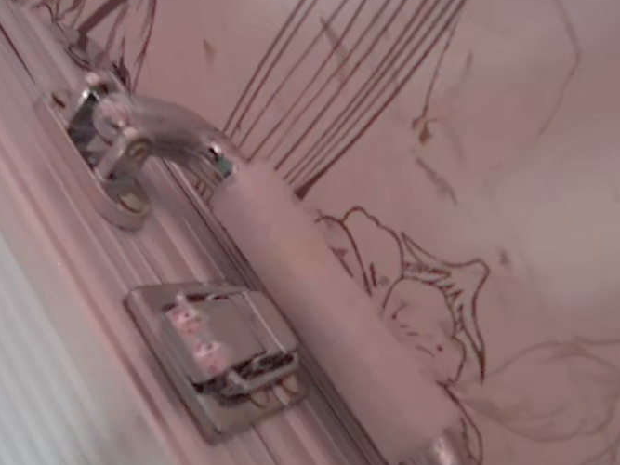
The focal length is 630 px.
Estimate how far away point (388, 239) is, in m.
0.140
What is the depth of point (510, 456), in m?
0.128
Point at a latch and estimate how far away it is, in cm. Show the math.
Location: (220, 338)
Edges: (187, 283), (267, 416)
Span in pixels = √((267 - 187)² + (416 - 283)²) = 155 px
Real span ≈ 2.7 cm
Depth = focal length · real span / span in pixels = 630 · 2.7 / 155 = 11.0 cm
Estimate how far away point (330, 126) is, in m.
0.147
